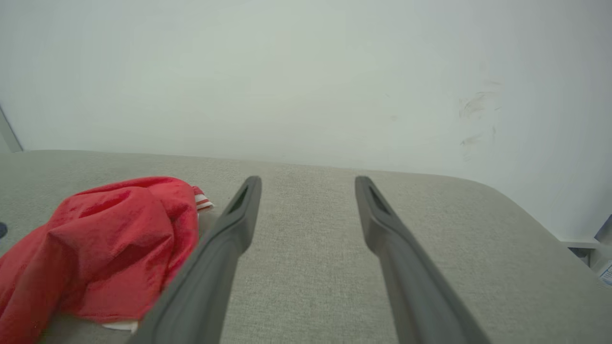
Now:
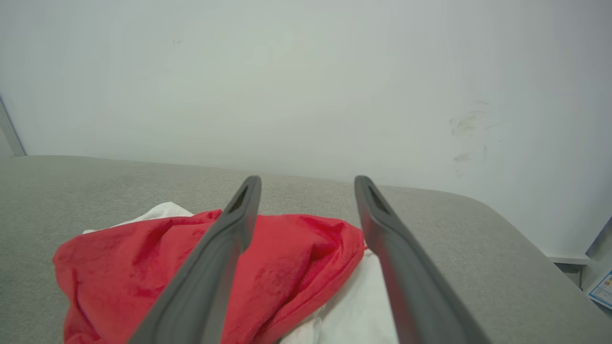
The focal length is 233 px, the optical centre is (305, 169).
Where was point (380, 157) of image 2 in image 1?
[384, 142]
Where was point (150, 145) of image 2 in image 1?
[146, 136]
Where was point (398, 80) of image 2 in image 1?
[402, 60]
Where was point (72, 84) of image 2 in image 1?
[64, 76]
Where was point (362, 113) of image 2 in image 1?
[365, 97]
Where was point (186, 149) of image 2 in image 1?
[184, 140]
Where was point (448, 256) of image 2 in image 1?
[458, 243]
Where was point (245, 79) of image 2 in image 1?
[241, 63]
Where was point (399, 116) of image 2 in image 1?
[403, 98]
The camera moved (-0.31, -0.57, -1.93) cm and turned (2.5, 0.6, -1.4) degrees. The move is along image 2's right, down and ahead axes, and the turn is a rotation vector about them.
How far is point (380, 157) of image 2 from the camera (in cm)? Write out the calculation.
In image 1: (384, 142)
Lens distortion: small
Corrected for the turn = (384, 142) rotated by (-2.5, -0.6, 1.4) degrees = (381, 154)
Parallax in y = 154 - 157 = -3 px, too small to triangulate
Depth: about 62.8 cm
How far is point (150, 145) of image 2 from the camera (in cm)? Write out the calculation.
In image 1: (146, 136)
Lens distortion: small
Corrected for the turn = (146, 136) rotated by (-2.5, -0.6, 1.4) degrees = (144, 142)
Parallax in x = 144 - 150 = -6 px, too small to triangulate
Depth: about 67.4 cm
